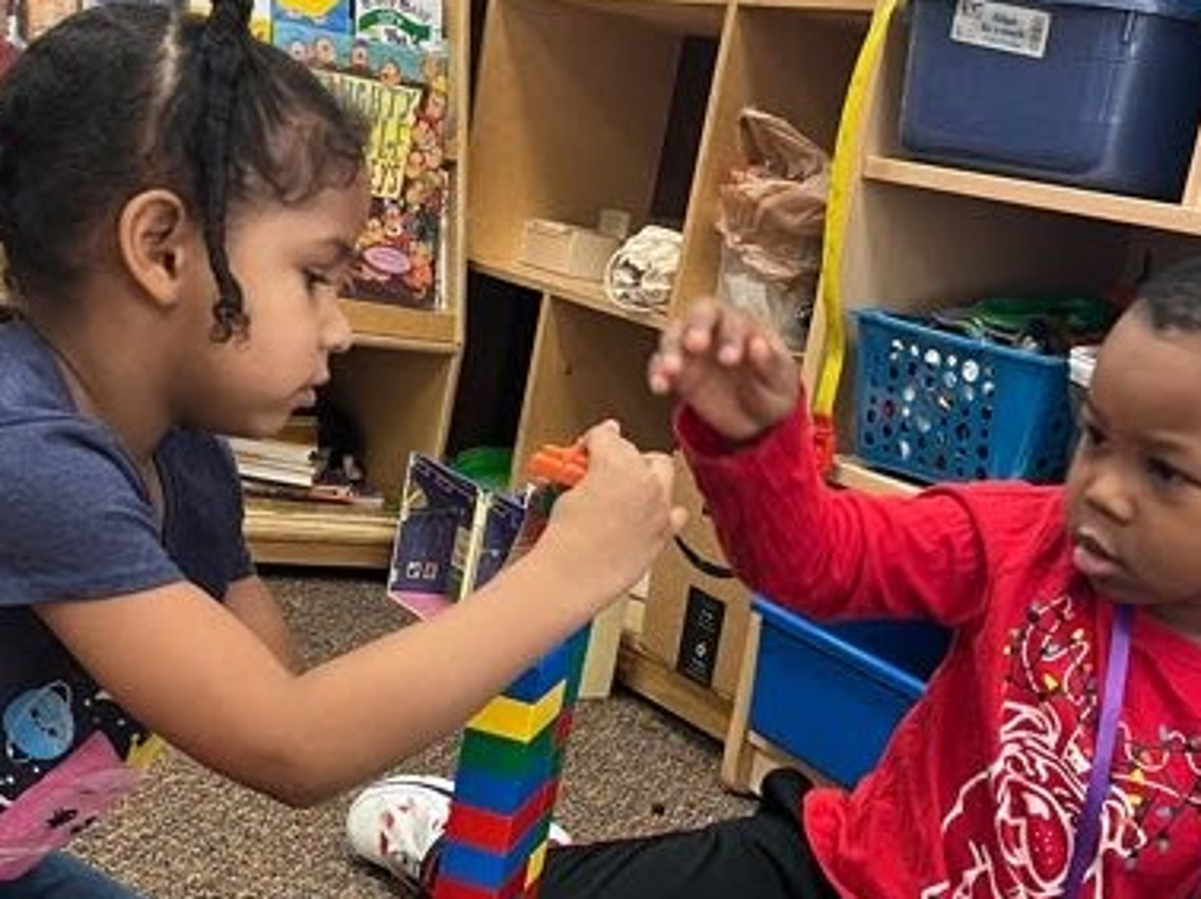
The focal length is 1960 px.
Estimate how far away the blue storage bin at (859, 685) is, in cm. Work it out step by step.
Edge pixels: (753, 658), (943, 657)
Physical size ≈ 19.3 cm
Size in pixels = sqrt((943 - 753)^2 + (658 - 657)^2) = 190 px
Depth = focal length * physical size / size in pixels = 1960 * 19.3 / 190 = 199.1 cm
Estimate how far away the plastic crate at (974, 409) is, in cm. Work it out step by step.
Edge pixels: (848, 398), (1073, 398)
Physical size ≈ 22.3 cm
Size in pixels = 1073 - 848 = 225 px
Depth = focal length * physical size / size in pixels = 1960 * 22.3 / 225 = 194.3 cm
